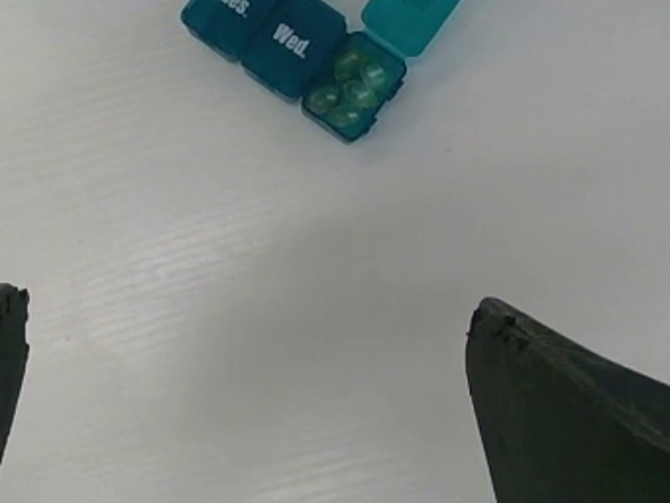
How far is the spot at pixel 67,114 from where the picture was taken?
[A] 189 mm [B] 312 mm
B
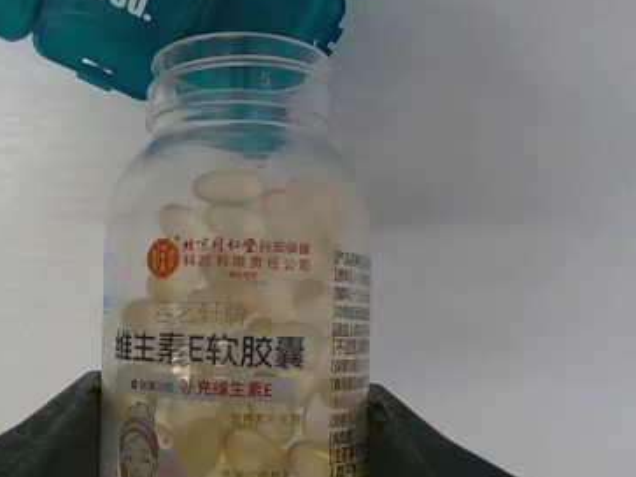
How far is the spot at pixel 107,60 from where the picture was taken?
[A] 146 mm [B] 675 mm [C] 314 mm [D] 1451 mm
A
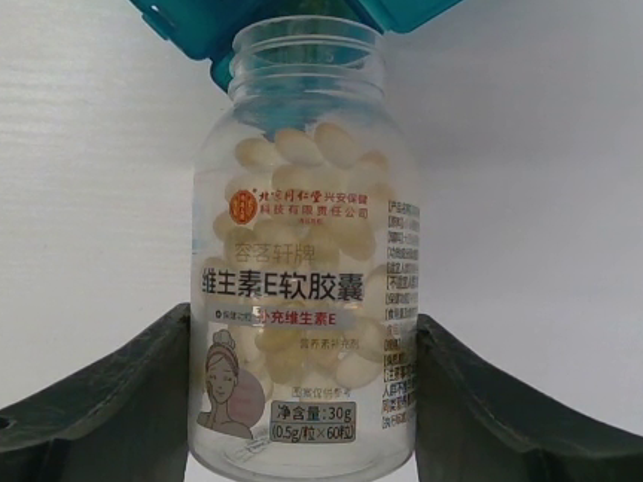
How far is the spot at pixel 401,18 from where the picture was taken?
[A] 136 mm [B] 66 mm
A
